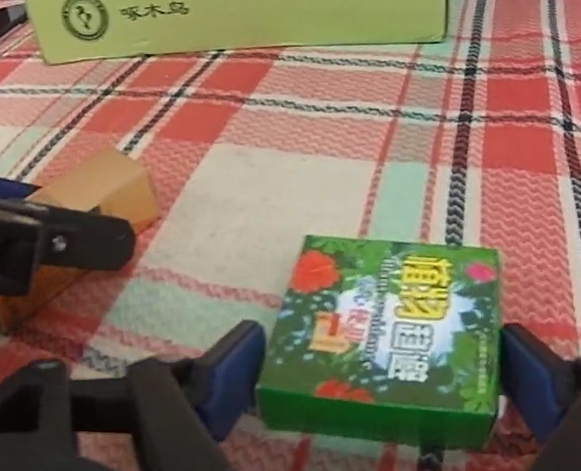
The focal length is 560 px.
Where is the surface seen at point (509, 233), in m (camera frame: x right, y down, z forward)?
(0.079, 0.000, 0.194)

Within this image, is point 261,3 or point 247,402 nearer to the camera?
point 247,402

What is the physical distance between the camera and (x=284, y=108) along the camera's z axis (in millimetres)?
280

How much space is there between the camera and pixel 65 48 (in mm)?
353

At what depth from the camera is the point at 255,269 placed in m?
0.20

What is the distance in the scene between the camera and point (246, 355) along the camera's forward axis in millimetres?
126

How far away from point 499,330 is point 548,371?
1.13 inches

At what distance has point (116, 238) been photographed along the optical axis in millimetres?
171

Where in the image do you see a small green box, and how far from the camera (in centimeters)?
[388,330], 13.3 centimeters

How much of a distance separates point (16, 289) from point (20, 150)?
7.18 inches

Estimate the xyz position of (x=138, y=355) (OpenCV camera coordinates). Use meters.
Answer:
(-0.049, 0.038, 0.174)

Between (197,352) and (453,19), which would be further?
(453,19)

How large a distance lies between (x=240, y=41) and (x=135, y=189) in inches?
6.38

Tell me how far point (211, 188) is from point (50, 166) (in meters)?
0.09

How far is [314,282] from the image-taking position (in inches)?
5.82

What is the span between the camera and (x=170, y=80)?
1.042 feet

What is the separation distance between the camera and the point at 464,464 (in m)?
0.12

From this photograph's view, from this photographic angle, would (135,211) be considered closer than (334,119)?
Yes
